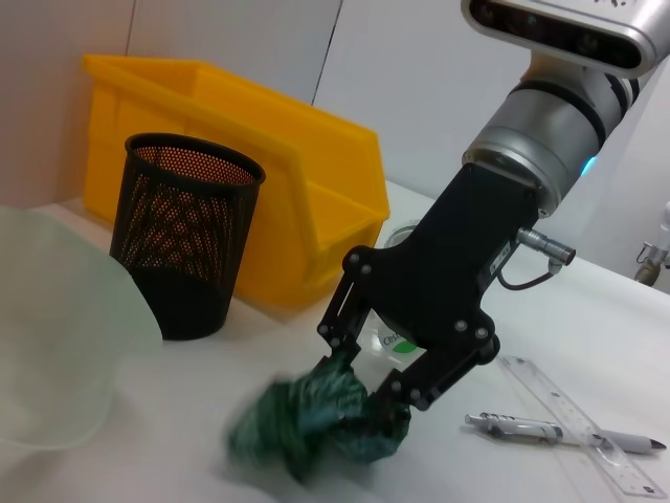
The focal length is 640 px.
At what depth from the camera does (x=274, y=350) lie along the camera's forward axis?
408 mm

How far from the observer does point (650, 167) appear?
2338 mm

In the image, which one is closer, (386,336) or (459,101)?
(386,336)

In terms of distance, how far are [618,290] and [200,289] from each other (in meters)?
0.538

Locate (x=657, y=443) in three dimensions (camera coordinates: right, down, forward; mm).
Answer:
(221, 128, 432)

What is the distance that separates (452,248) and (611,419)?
249 millimetres

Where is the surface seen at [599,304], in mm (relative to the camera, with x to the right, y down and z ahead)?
(284, 53, 674)

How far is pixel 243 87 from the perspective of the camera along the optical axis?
1.839 ft

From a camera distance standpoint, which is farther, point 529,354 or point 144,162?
point 529,354

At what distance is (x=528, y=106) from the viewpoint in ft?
1.016

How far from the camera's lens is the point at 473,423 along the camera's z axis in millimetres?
395

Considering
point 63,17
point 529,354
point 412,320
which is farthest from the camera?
point 529,354

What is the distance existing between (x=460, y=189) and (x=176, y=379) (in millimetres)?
184

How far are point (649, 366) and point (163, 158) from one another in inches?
17.56

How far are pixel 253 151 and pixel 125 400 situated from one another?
0.175 meters

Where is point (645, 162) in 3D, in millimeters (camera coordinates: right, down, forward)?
(1153, -331, 2340)

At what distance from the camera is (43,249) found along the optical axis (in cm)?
34.4

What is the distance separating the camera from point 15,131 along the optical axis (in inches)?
17.41

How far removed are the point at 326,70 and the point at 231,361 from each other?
585 mm

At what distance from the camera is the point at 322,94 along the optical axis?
0.886 metres

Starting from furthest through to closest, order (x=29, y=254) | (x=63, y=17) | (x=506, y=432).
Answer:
(x=63, y=17) > (x=506, y=432) > (x=29, y=254)

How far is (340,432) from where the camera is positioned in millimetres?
304

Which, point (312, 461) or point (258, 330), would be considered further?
point (258, 330)
